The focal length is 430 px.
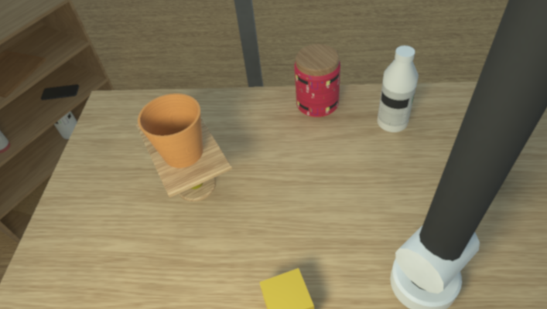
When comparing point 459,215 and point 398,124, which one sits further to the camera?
point 398,124

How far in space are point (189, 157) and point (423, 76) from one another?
1885 millimetres

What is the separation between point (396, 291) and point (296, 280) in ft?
0.467

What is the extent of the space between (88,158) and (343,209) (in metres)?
0.488

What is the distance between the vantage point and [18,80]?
5.103 ft

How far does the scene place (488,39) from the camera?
7.819ft

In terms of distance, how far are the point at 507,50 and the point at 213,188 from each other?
0.541m

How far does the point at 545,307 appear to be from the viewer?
574 millimetres

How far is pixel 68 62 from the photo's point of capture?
1916 mm

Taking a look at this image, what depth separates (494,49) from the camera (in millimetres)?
305

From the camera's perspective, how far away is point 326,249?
65.8cm

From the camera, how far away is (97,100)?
93.4 cm

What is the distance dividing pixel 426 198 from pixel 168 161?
0.416m

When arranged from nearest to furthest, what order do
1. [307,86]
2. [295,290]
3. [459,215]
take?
[459,215], [295,290], [307,86]

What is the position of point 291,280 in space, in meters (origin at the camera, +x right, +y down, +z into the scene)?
(0.024, 0.168, 0.572)

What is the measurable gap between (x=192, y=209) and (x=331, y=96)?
0.327 metres

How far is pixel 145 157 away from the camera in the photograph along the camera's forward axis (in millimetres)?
815

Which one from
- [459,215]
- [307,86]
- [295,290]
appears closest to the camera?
[459,215]

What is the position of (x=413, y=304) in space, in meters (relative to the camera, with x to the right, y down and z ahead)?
(0.188, 0.202, 0.570)

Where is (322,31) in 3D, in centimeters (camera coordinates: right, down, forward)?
(28.9, -73.0, 256.2)

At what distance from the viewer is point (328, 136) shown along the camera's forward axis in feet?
2.659
